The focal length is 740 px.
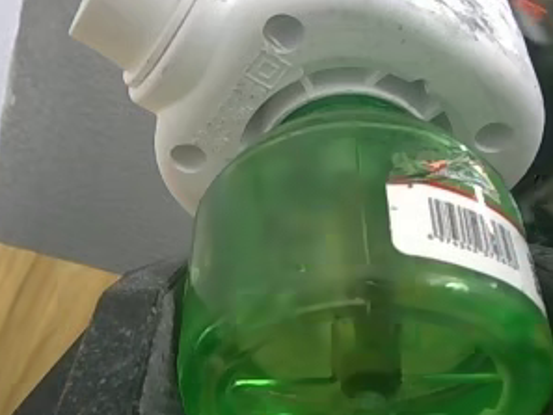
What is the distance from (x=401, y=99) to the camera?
0.325ft

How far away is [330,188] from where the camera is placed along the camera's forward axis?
0.269 ft

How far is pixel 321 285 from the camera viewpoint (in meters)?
0.073

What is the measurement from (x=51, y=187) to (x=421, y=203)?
72.1 cm

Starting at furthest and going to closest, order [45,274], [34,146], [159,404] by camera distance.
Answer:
[34,146], [45,274], [159,404]

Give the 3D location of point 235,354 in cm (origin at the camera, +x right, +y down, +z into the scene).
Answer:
(-0.4, 1.5, 7.7)

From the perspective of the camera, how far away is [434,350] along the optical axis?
7.7cm

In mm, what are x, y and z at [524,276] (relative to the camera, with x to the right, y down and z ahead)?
(27, 7, 79)

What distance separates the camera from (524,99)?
105 millimetres

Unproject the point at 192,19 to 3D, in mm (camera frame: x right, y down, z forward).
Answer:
(-11, -25, 99)

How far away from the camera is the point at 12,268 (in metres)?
0.520

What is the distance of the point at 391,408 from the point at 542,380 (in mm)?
17

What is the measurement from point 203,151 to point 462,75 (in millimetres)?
40

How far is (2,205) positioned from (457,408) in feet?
2.413

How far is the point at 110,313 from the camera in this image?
0.265 ft

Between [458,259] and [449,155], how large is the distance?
0.056ft

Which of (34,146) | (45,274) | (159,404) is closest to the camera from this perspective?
(159,404)

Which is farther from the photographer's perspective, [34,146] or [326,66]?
[34,146]

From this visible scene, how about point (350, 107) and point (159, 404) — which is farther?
point (350, 107)

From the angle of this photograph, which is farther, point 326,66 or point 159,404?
point 326,66

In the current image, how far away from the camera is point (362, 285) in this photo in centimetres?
7.2

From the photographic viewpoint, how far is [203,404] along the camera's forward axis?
81 mm
